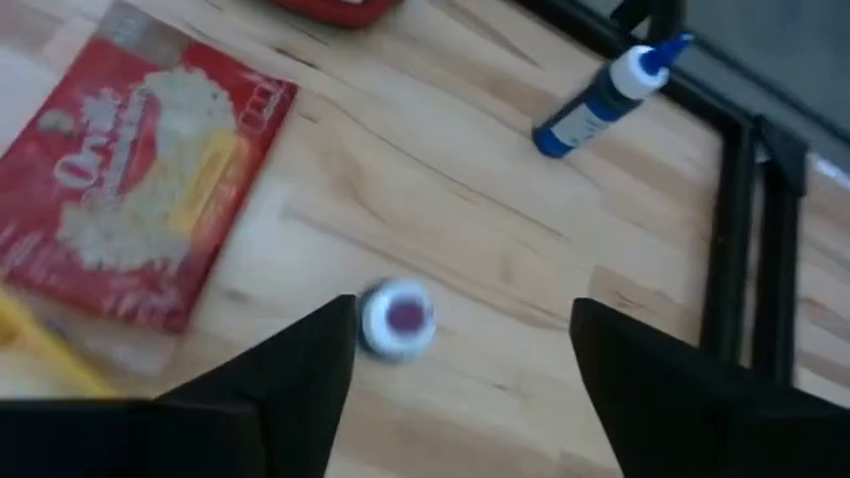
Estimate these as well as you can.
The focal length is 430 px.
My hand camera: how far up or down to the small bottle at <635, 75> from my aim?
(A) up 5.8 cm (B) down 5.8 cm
A
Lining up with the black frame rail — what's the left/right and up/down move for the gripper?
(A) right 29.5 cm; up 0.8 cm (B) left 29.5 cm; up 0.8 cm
A
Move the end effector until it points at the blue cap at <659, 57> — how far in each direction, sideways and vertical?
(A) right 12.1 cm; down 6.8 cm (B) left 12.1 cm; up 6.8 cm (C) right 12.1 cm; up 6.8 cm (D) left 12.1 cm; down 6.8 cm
C
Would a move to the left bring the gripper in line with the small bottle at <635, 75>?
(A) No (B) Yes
A
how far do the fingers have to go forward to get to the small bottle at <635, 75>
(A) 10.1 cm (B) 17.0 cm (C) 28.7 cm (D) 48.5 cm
B
